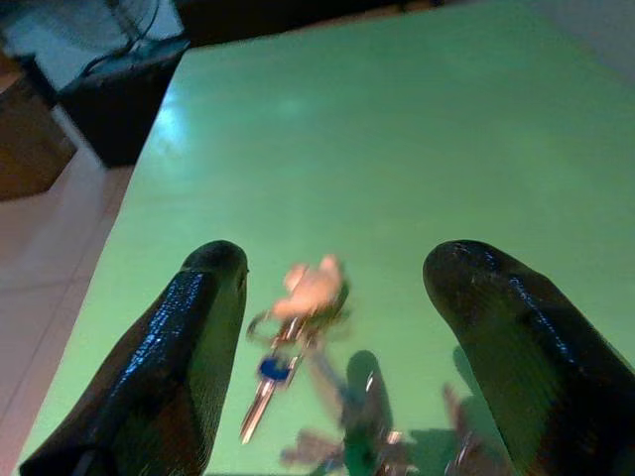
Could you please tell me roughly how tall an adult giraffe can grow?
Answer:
An adult giraffe can grow to roughly 5 metres tall or a little more.
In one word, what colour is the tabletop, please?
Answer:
Green
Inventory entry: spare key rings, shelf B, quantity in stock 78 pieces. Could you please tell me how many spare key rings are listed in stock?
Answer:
There are 78 pieces of spare key rings in stock.
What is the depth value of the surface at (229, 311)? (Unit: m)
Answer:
0.086 metres
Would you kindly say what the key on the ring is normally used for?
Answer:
It is normally used to open or close a lock.
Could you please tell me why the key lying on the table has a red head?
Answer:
Its head is blue, not red.
